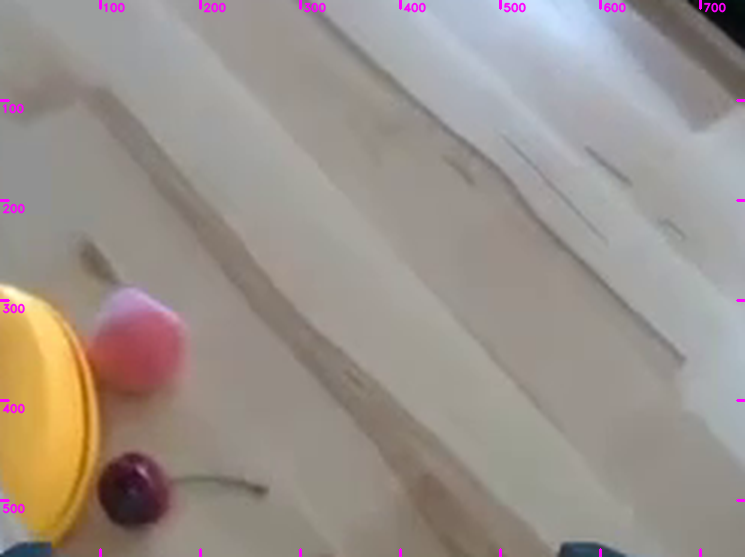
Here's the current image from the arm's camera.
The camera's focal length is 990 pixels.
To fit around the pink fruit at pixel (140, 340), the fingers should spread 0.03 m.
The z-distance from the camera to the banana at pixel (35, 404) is 0.30 m.
